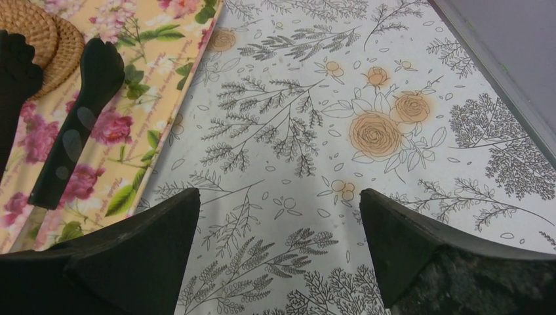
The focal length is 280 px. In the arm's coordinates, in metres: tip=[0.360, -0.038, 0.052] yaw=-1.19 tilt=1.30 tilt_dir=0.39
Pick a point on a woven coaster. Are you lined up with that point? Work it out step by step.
Woven coaster: pixel (60, 68)
Going straight down, the gripper lands at: (281, 216)
Offset right in the picture ≈ -0.182 m
Offset up in the picture ≈ 0.119 m
Picture right, in the arm's axes = (cos(yaw), sin(yaw)) = (cos(-1.19), sin(-1.19)) = (0.372, -0.928)
Picture up, in the arm's axes = (-sin(yaw), cos(yaw)) = (0.928, 0.372)
Move = offset right × picture right + offset up × picture up = -0.182 × (0.372, -0.928) + 0.119 × (0.928, 0.372) = (0.043, 0.213) m
Goal = tip + move = (0.360, -0.038) + (0.043, 0.213) = (0.403, 0.175) m
Length of the move = √(0.043² + 0.213²) = 0.217 m
Lined up (within 0.02 m)? 0.217 ≥ 0.02, so no
